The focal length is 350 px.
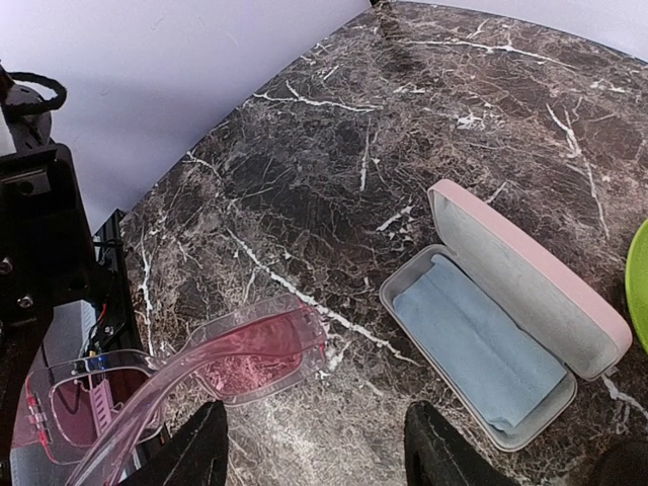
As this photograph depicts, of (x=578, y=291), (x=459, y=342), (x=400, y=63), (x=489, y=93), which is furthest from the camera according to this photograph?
(x=400, y=63)

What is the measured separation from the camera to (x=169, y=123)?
583 millimetres

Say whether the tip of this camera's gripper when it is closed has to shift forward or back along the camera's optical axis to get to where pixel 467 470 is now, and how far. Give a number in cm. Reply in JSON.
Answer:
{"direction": "back", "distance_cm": 3.7}

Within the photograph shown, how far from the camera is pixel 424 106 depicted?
0.377m

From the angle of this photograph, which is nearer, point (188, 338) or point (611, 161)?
point (611, 161)

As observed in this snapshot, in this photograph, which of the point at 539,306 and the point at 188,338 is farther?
the point at 188,338

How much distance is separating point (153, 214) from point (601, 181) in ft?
1.994

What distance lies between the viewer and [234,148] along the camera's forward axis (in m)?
0.519

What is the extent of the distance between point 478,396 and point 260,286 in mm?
230

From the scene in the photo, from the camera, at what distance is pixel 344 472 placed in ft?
0.722

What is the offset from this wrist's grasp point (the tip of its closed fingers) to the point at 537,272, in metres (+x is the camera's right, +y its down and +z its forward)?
(0.119, -0.036, 0.066)

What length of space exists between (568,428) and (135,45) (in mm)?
736

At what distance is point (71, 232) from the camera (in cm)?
11.7

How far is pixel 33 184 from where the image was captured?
0.100 metres

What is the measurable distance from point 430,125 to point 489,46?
0.597ft

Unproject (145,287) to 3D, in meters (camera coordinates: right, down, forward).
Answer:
(-0.237, 0.061, 0.445)

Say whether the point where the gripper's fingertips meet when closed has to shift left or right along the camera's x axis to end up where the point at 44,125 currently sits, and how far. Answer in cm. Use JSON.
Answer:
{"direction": "left", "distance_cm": 15.6}

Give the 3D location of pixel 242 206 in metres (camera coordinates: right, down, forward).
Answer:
(-0.091, -0.047, 0.431)

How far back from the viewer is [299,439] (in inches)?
9.81

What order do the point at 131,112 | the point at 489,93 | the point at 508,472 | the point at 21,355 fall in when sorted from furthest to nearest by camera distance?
the point at 131,112
the point at 489,93
the point at 508,472
the point at 21,355

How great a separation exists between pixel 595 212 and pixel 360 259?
21.7cm

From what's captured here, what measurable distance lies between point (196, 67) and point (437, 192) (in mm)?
533

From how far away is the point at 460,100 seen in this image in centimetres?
35.6

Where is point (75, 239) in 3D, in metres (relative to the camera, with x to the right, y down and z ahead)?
(-0.098, -0.002, 0.120)

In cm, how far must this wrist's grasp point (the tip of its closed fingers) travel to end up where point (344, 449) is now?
17.3

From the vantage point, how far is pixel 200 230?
17.64 inches
